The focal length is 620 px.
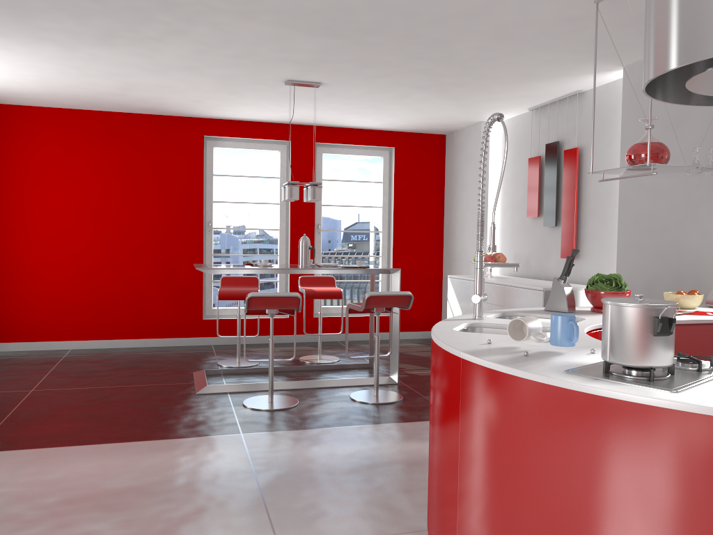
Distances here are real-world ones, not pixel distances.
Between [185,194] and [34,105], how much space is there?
1771mm

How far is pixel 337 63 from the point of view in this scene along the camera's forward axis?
4783mm

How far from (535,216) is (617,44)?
2.19m

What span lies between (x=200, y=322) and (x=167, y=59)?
10.7ft

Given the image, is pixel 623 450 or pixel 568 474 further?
pixel 568 474

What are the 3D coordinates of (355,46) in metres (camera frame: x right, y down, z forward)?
(-0.01, -1.56, 4.35)

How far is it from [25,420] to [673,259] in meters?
4.52

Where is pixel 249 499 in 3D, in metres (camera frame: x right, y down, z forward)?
(-0.51, 1.10, 2.92)

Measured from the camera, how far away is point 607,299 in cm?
167

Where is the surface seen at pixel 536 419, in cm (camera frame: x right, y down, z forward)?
(49, 41, 167)

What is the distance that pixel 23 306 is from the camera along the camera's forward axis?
659cm

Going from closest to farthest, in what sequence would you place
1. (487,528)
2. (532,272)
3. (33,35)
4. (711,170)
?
(487,528)
(711,170)
(33,35)
(532,272)

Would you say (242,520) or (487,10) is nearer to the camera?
(242,520)

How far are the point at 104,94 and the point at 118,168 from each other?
1.04 metres

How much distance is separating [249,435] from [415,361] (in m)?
2.78

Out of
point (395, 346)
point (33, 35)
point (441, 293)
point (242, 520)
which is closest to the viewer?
point (242, 520)

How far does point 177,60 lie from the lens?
4.78m

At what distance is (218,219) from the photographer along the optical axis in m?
7.24

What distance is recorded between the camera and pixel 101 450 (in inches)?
140

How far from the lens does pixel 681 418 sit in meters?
1.40

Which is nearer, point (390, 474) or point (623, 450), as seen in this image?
point (623, 450)

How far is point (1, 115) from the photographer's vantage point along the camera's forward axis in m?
6.45

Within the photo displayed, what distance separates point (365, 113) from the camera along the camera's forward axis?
6.65 meters
